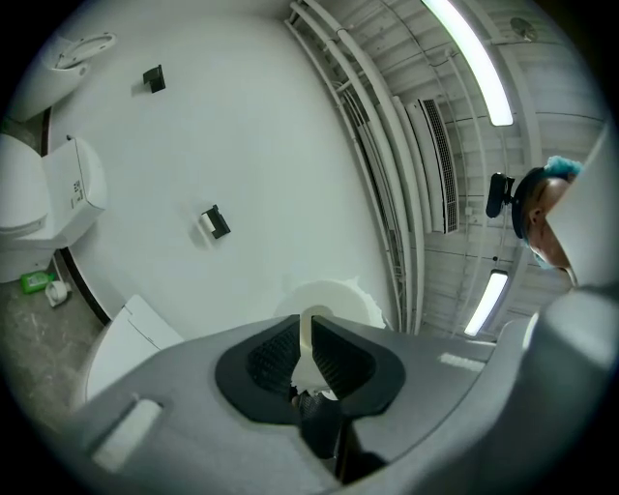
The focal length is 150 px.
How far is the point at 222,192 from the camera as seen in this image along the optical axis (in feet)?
2.766

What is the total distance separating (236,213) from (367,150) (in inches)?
62.21

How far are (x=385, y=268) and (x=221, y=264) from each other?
2.224m

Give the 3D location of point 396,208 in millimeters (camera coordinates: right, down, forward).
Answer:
(1007, -453, 1532)

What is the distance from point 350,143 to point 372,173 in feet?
1.471

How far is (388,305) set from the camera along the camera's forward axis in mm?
2452

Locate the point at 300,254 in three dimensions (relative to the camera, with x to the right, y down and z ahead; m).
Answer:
(-0.081, 0.066, 1.236)

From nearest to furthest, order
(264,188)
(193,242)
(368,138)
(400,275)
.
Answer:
(193,242) < (264,188) < (368,138) < (400,275)

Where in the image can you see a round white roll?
[333,300]

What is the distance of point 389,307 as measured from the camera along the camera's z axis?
98.64 inches

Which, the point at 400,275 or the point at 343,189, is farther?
the point at 400,275

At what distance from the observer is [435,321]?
7.140 ft

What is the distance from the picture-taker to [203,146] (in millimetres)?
718

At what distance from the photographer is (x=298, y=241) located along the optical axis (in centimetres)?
121.2

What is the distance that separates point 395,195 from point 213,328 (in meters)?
2.112

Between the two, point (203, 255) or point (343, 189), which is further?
point (343, 189)

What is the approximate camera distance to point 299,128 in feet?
3.573

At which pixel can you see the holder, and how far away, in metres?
(214, 223), 0.801 metres

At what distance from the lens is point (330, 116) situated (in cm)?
126.9
